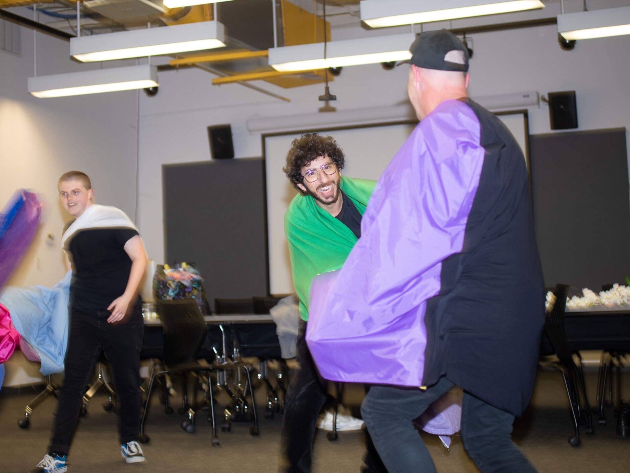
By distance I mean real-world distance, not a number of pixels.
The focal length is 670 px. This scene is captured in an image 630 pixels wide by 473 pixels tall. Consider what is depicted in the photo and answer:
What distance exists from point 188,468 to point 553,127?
5723mm

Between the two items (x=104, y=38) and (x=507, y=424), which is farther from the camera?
(x=104, y=38)

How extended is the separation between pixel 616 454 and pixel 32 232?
3.21m

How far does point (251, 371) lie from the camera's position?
6.15 metres

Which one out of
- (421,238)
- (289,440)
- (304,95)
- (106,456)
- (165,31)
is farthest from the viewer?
(304,95)

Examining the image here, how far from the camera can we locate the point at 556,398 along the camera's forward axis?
5530 millimetres

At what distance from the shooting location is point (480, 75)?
791 cm

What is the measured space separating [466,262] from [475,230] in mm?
83

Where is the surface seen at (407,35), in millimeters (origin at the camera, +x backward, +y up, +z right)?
(-5511, 1640, 751)

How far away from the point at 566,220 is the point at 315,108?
330 centimetres

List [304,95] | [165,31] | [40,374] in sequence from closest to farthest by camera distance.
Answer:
1. [165,31]
2. [40,374]
3. [304,95]

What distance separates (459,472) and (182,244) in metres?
6.12

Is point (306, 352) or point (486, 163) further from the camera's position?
point (306, 352)

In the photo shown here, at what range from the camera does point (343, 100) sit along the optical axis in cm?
840

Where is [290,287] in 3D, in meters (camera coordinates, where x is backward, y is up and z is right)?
(-8.41, -0.64, -0.31)

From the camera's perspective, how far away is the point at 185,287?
16.4 ft

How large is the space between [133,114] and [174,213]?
149cm

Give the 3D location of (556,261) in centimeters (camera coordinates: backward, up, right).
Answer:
(-760, -28, 271)

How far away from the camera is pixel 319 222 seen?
2567 mm

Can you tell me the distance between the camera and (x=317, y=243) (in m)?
2.55

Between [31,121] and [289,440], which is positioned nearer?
[289,440]

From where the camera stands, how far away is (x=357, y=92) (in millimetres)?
8339

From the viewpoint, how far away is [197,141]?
898 cm
